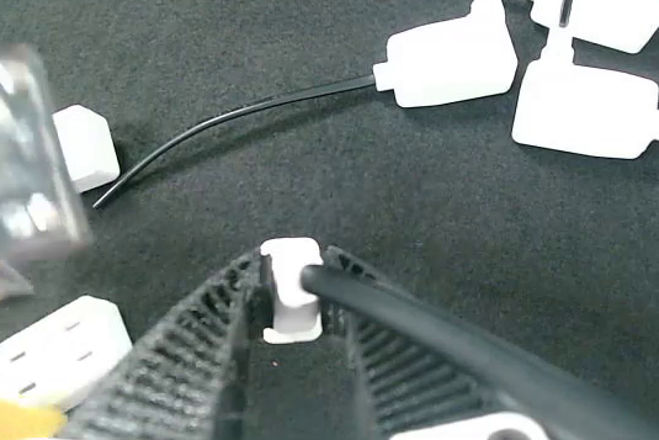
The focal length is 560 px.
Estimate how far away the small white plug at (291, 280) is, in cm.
12.9
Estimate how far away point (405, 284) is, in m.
0.21
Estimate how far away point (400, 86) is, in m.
0.23
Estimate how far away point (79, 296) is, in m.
0.22
